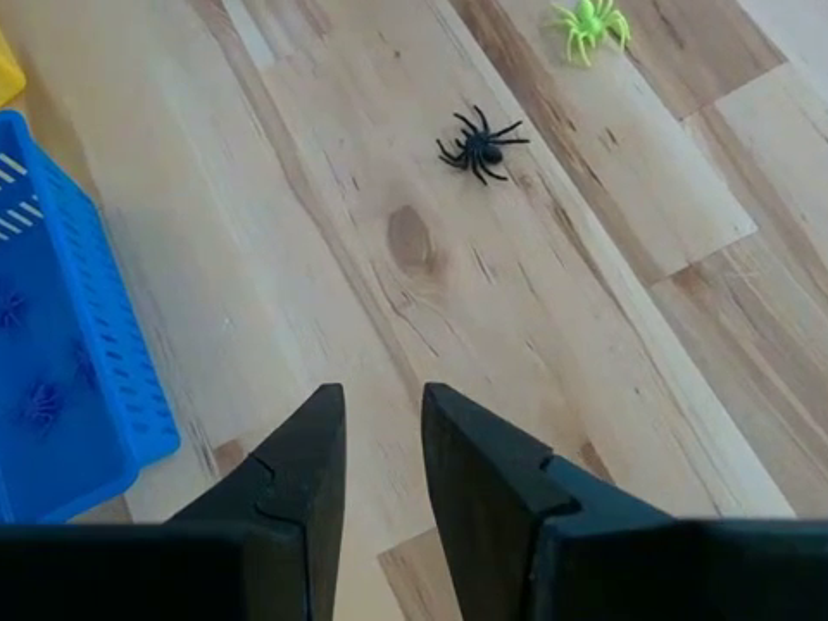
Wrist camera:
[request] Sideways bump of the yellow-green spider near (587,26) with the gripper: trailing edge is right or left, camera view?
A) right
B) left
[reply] B
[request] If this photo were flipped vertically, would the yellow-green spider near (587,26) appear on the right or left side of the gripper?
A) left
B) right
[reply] B
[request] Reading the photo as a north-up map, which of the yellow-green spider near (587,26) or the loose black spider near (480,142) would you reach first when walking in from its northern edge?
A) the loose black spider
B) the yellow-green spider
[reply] B
